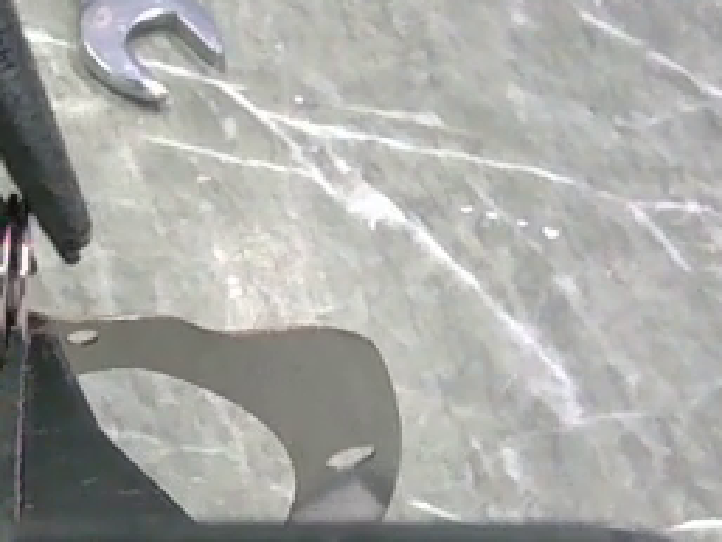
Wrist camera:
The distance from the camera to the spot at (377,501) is 15 in.
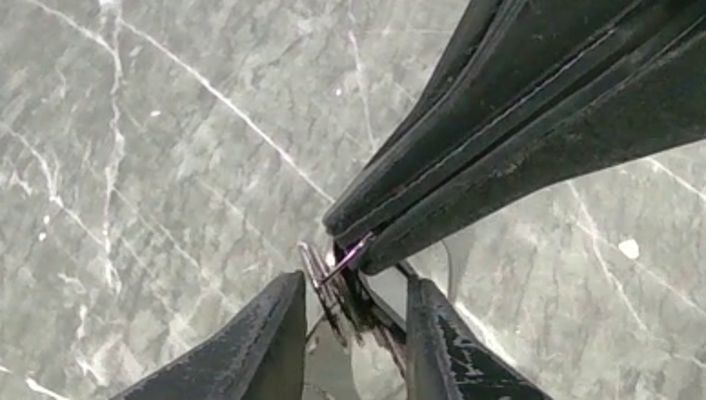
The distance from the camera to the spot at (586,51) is 4 in.
